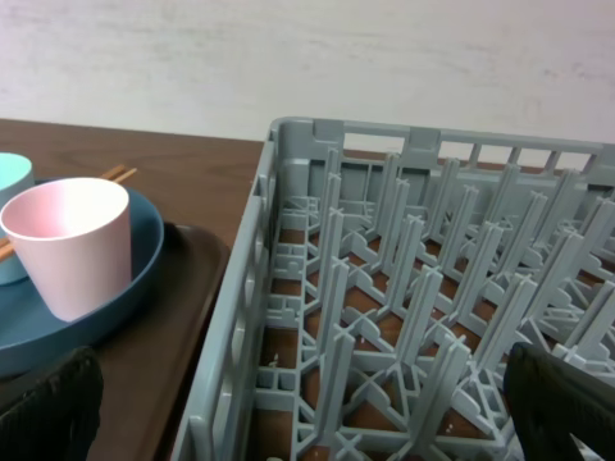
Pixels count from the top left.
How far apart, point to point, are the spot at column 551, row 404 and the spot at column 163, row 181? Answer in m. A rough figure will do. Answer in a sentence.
A straight line from the spot at column 551, row 404 to the spot at column 163, row 181 would be 0.47 m long.

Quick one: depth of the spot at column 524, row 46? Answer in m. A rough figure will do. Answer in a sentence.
The estimated depth of the spot at column 524, row 46 from the camera is 0.52 m.

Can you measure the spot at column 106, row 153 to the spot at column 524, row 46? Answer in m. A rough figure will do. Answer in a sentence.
In the real scene, the spot at column 106, row 153 and the spot at column 524, row 46 are separated by 0.55 m, point to point.

